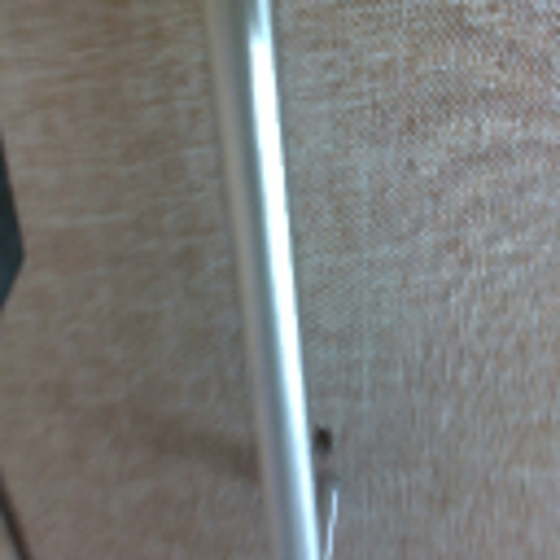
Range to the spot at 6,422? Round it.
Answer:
16 cm
